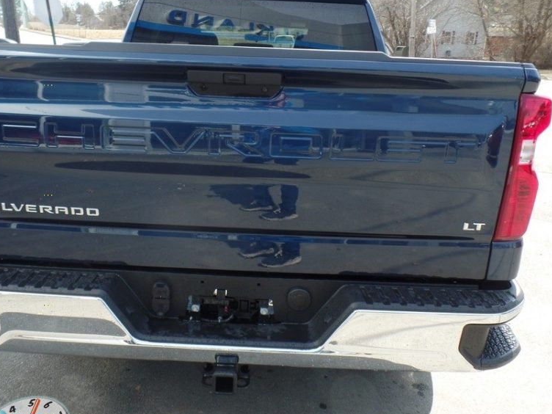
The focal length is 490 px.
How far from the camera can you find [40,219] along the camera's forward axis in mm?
2031

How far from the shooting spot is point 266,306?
85.0 inches

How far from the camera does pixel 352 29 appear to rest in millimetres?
3640

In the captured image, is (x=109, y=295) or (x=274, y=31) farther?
(x=274, y=31)

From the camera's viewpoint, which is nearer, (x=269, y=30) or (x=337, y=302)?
(x=337, y=302)

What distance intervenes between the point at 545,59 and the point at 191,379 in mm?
40428

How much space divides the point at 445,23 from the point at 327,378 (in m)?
46.1

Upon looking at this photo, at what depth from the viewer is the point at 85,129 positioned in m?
1.89

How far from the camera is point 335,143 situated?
1932mm

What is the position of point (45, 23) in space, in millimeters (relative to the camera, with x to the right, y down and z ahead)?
(-4349, -3465, 8919)

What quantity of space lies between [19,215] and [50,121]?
445 millimetres

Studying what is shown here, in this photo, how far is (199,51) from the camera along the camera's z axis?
1.91 meters

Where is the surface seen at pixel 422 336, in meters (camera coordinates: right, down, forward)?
(0.59, 0.52, 2.01)

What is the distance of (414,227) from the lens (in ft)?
6.73

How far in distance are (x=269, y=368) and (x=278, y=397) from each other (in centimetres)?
24

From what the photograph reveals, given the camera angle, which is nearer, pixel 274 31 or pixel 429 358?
pixel 429 358

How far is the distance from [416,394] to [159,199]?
1.94 metres

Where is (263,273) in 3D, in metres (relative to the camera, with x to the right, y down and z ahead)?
(-0.06, 0.29, 2.12)

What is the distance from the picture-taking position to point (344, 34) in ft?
11.9

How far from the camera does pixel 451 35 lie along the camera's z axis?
45.2 meters

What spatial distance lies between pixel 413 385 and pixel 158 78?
2.31m
